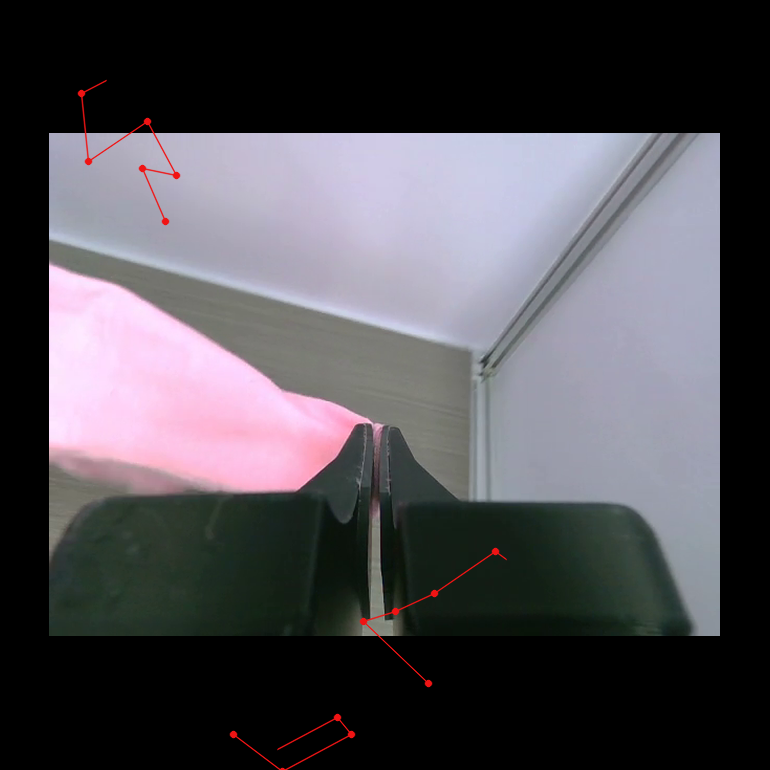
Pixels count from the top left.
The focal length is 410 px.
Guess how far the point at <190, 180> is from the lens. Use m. 0.597m
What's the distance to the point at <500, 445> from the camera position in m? 0.716m
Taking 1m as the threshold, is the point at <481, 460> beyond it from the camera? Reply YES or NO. NO
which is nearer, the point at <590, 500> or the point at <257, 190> the point at <590, 500>
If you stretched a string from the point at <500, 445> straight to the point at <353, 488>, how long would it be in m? 0.669m
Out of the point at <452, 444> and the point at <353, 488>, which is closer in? the point at <353, 488>
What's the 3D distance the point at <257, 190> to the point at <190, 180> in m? 0.099m
